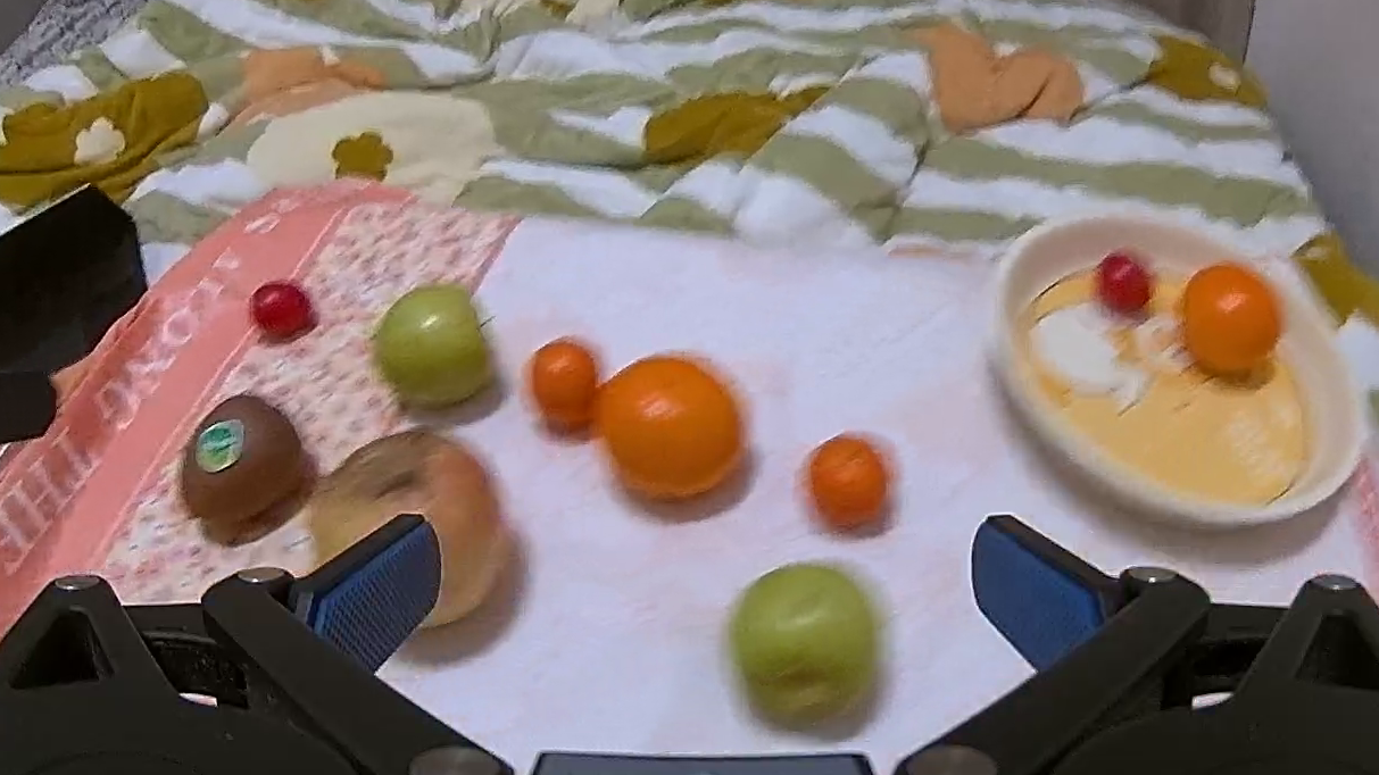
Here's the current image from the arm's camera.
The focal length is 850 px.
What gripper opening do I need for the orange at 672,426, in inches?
About 2.1in.
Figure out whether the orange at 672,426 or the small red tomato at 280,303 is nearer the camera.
The orange is closest.
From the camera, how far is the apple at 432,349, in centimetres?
35.0cm.
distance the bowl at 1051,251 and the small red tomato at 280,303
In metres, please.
Looks like 0.397m.
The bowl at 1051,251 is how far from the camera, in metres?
About 0.410m from the camera.
